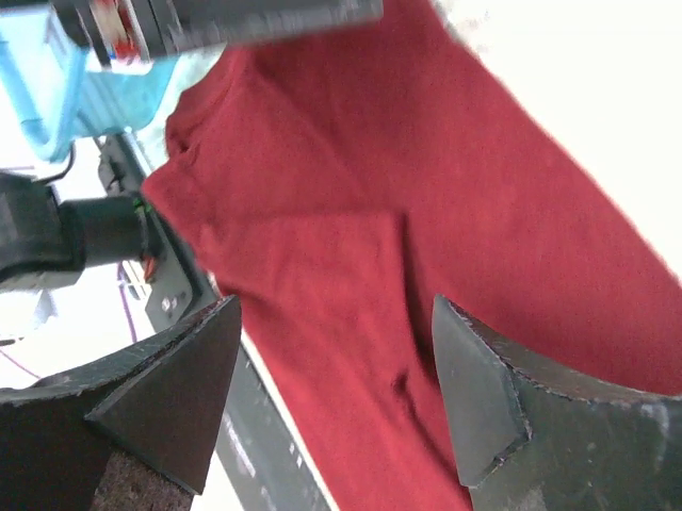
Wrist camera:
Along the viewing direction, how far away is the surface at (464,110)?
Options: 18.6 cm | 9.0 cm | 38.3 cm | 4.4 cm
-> 18.6 cm
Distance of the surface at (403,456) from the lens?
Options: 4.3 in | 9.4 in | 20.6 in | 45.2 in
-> 9.4 in
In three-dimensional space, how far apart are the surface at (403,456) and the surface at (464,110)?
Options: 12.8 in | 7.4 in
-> 7.4 in
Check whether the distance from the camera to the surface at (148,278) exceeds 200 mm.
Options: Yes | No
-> Yes
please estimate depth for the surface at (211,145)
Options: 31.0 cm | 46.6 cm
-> 31.0 cm
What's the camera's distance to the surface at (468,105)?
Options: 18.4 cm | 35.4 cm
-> 18.4 cm
